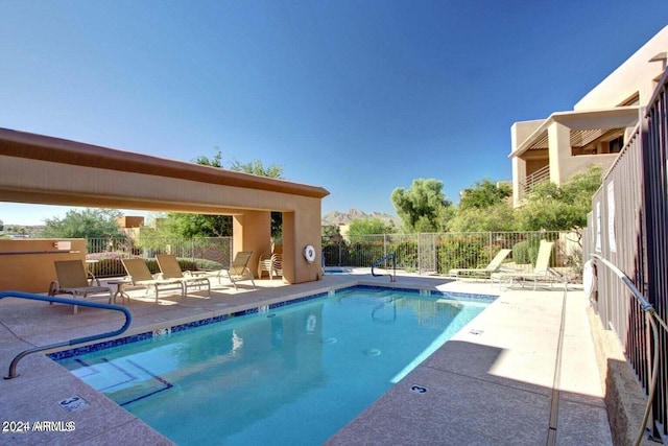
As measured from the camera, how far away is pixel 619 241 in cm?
335

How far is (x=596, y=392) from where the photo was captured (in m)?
3.32

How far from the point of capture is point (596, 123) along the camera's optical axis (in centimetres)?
1953

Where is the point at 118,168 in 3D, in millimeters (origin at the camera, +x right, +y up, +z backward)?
(-4541, 1143, -6922)

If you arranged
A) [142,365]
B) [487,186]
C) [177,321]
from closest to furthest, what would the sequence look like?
[142,365] < [177,321] < [487,186]

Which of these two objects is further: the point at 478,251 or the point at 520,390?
the point at 478,251

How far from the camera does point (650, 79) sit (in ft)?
59.4

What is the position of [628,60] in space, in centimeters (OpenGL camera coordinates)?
(1796, 992, -2002)

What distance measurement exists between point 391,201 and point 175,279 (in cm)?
2684

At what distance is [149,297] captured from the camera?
9.04 m

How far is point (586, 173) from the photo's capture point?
700 inches

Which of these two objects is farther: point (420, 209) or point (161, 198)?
point (420, 209)

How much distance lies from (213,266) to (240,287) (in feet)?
18.0

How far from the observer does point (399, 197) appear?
1296 inches

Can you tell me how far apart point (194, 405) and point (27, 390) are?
1686 millimetres

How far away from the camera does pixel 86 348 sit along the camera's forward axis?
549 centimetres

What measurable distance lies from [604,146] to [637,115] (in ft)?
22.9

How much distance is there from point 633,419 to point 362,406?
8.89 feet

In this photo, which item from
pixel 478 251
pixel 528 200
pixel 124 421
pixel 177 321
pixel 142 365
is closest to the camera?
pixel 124 421

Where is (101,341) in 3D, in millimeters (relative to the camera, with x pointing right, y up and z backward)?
(-3956, -2009, -5598)

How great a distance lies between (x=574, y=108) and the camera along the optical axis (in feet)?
85.9

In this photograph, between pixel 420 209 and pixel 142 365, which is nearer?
pixel 142 365

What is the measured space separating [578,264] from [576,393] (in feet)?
36.5
